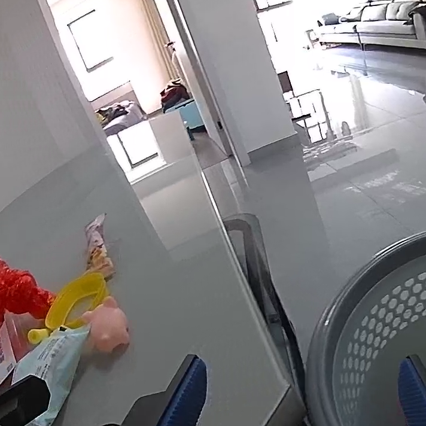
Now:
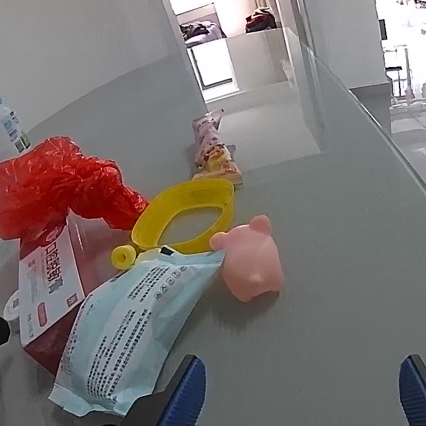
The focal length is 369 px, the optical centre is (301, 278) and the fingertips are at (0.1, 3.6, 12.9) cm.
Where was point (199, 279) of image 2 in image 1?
[77, 342]
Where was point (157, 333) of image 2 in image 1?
[56, 379]
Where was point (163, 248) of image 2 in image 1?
[61, 327]
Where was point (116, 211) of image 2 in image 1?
[35, 306]
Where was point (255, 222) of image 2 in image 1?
[106, 302]
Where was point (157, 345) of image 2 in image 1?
[58, 387]
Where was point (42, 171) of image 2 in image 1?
out of view
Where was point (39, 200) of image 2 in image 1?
out of view
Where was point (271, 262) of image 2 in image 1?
[116, 325]
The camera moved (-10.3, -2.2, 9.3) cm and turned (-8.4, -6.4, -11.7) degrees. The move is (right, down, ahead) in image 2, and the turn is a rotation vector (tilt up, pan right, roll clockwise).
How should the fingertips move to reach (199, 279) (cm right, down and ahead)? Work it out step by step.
Same point in image 1: (77, 342)
Lens distortion: too large to triangulate
Depth: about 18.3 cm
Right of the camera = (x - centre x) * depth / focal length = (199 - 301) * 18.3 / 369 = -5.1 cm
Down from the camera = (y - centre y) * depth / focal length = (279 - 278) * 18.3 / 369 = 0.0 cm
From the fingertips = (right, down, depth) - fingertips = (-5.1, 0.0, 18.3) - (0.1, 3.6, 12.9) = (-5.2, -3.6, 5.4) cm
Between the fingers? no
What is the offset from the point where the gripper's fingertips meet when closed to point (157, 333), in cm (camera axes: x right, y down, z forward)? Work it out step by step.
Same point in image 1: (56, 379)
Lens distortion: too large to triangulate
Depth: about 16.6 cm
Right of the camera: about -7.0 cm
Down from the camera: about 2.6 cm
From the fingertips = (right, down, depth) - fingertips = (-7.0, 2.6, 16.6) - (0.1, 3.6, 12.9) = (-7.1, -1.0, 3.7) cm
Between the fingers? no
